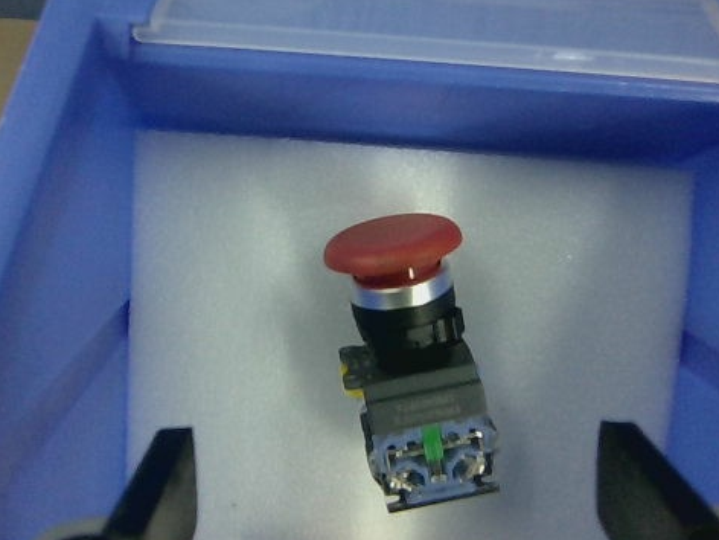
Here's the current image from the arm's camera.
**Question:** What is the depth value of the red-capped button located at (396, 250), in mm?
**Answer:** I'd say 189 mm.

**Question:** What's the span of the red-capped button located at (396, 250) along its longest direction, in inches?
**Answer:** Probably 1.5 in.

